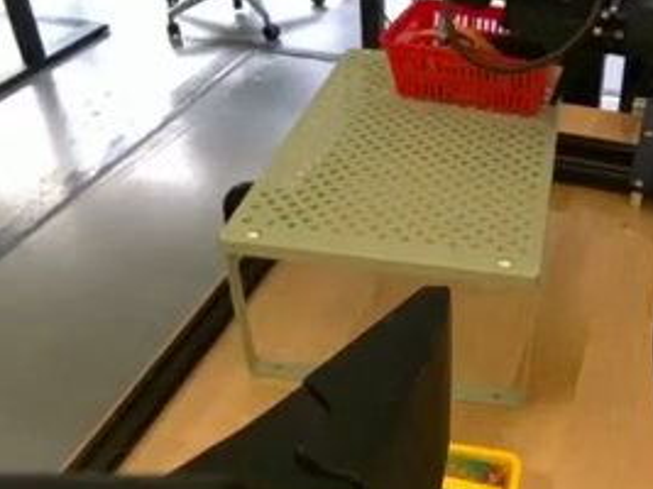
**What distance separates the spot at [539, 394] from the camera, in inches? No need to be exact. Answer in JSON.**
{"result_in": 22}

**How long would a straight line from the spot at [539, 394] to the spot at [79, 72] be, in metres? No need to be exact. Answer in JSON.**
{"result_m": 2.62}

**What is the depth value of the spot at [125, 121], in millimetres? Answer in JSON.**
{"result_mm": 2591}

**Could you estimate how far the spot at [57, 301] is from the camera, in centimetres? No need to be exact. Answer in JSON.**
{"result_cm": 196}

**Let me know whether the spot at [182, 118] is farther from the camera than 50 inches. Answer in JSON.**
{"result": true}

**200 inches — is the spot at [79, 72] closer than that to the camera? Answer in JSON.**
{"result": true}

